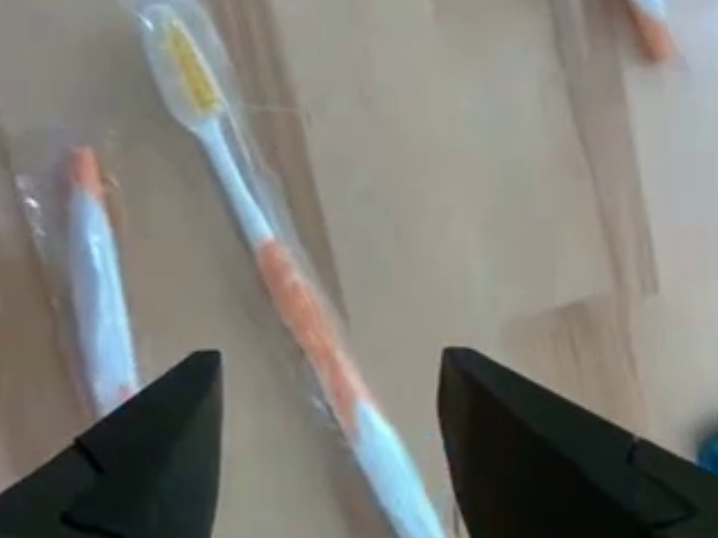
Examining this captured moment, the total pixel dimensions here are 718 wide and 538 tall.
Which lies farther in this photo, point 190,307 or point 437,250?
point 437,250

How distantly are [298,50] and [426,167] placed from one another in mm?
48

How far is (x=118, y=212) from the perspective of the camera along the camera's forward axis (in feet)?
0.600

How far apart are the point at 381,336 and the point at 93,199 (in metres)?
0.087

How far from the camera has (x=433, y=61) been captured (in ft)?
0.678

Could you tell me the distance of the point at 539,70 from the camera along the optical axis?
21.7cm

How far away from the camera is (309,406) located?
20.4 centimetres

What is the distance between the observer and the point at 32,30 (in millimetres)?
173

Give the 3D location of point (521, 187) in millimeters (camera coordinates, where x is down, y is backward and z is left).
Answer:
(-24, -219, -46)

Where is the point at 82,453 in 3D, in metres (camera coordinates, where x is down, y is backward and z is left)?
(0.018, -0.070, 0.027)

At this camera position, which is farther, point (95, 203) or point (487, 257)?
point (487, 257)

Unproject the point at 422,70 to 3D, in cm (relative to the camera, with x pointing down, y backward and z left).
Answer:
(-5.5, -20.6, -1.7)

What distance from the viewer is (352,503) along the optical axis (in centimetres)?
21.0

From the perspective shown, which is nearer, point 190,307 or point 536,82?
point 190,307

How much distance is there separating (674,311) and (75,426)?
18.1 centimetres

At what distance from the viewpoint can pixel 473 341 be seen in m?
0.218

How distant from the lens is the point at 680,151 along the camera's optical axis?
0.770 ft

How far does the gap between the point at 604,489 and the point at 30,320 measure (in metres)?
0.152

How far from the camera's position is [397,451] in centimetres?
20.5

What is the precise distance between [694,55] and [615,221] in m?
0.057
